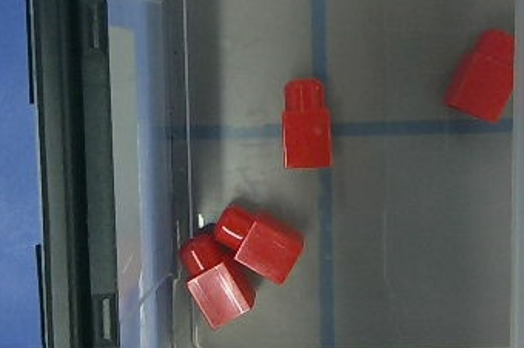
Sanity check: how long is one of the blocks really?
=> 59mm.
How wide does the hand have to open to take one of the blocks?
=> 30mm.
What's the distance to the blocks from the camera position?
=> 456mm.
